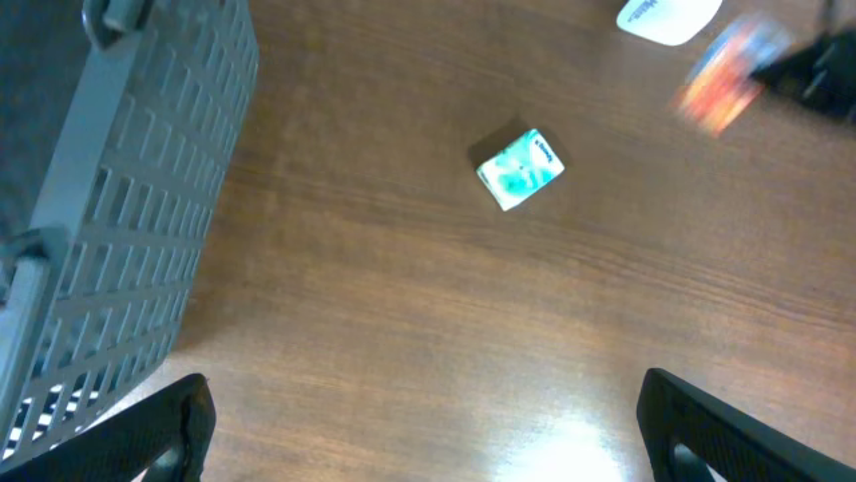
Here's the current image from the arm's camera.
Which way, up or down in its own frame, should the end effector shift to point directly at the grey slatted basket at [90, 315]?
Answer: Down
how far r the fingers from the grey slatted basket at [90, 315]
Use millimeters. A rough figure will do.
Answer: Roughly 233 mm
